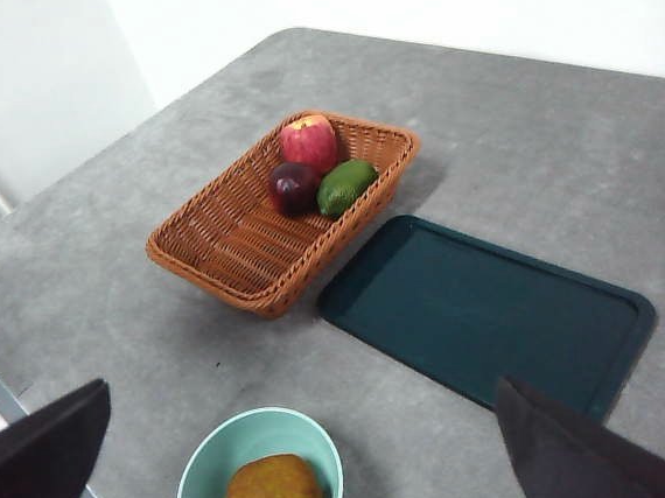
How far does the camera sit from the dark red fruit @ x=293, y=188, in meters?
0.580 m.
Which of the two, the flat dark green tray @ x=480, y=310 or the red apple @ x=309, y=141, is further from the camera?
The red apple.
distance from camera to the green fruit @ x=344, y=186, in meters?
0.563 m.
